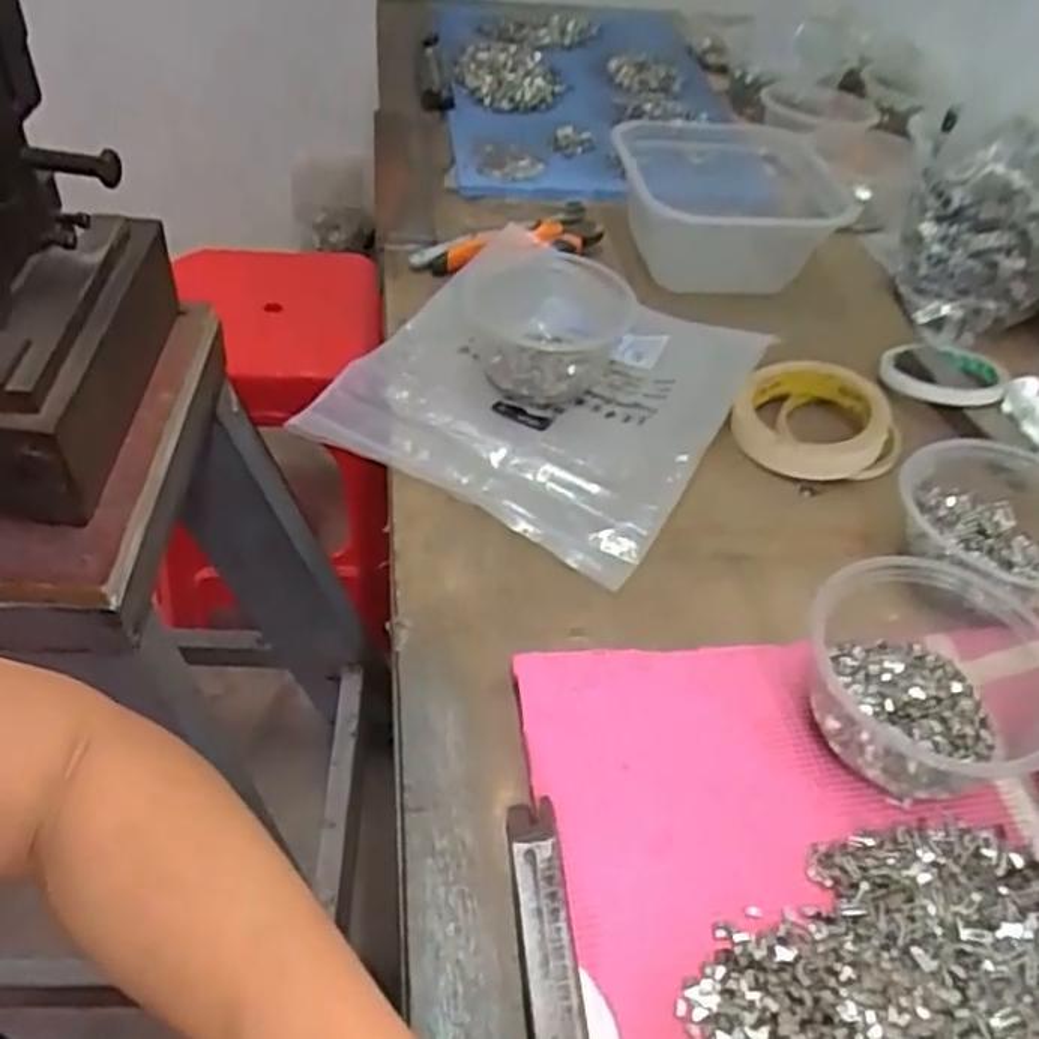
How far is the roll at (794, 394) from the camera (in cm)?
60.8
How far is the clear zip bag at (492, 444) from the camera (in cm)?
60.6
